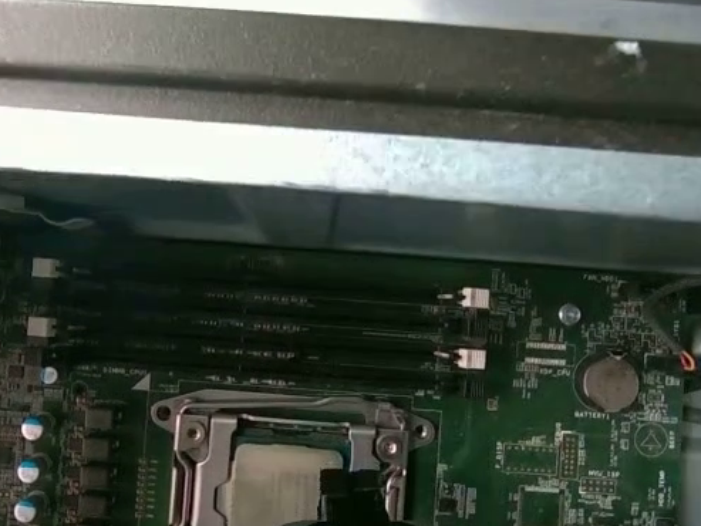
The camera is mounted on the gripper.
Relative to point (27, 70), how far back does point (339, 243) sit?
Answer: 13.9cm
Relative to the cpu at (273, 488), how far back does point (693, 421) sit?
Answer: 3.3cm
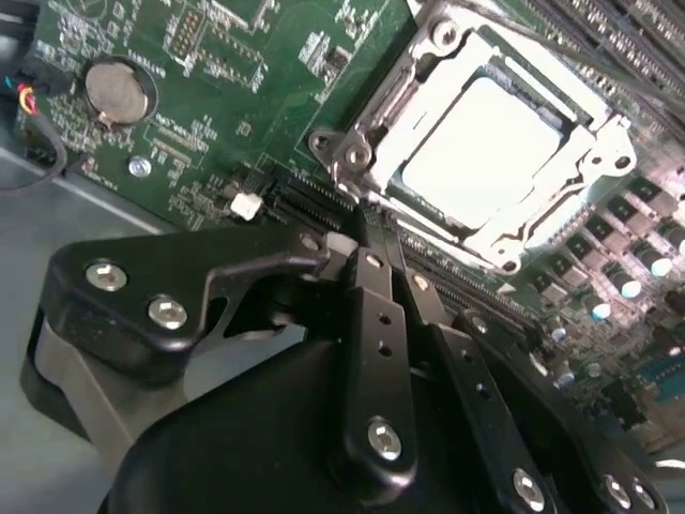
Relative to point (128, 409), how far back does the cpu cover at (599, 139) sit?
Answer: 8.2cm
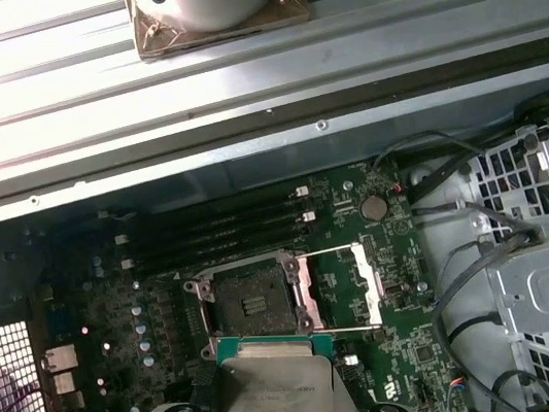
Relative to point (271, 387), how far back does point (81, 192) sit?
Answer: 3.3cm
